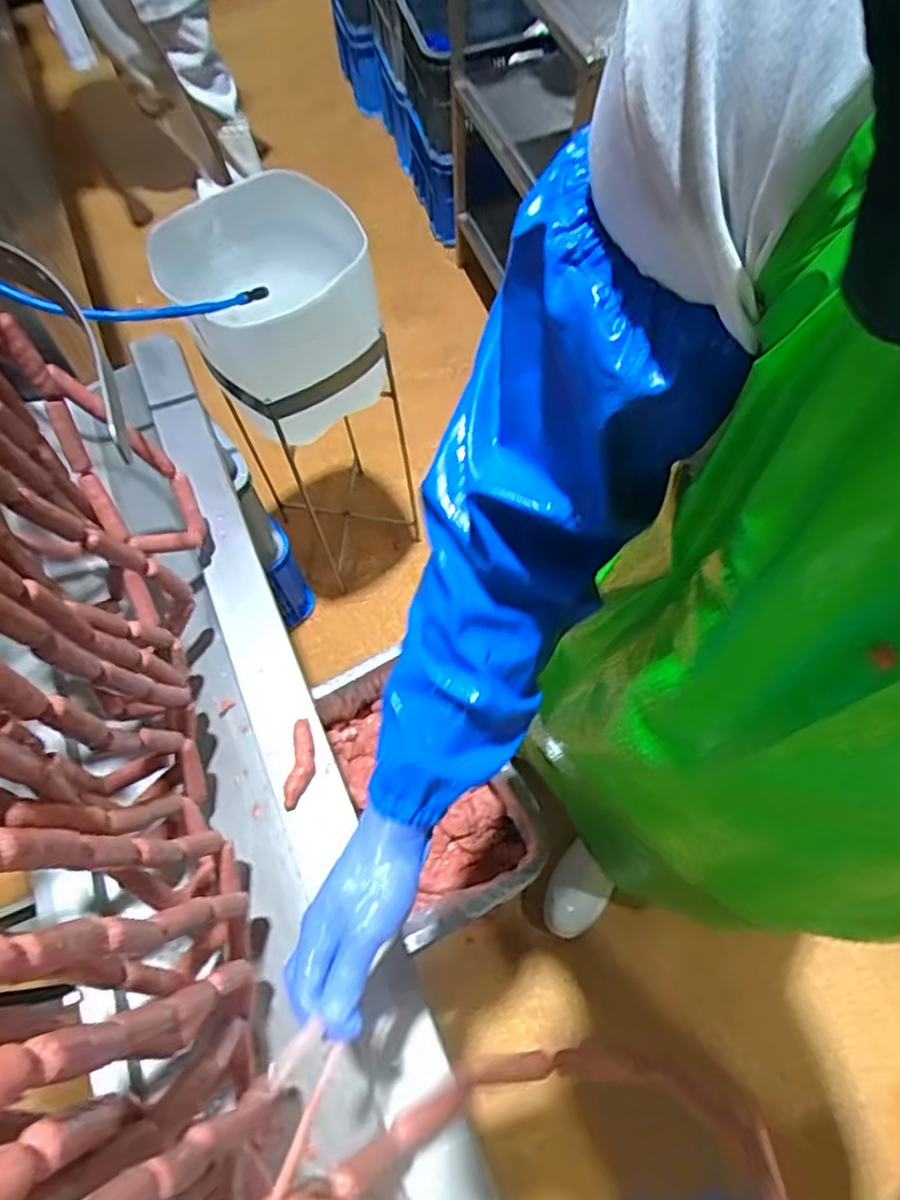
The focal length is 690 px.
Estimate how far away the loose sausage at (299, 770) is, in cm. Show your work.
Opposite edges: (307, 720), (292, 810)
Physical size ≈ 10.1 cm
Apparent size = √((307 - 292)² + (810 - 720)²) = 91 px
Depth = focal length · physical size / apparent size = 690 · 10.1 / 91 = 76.6 cm
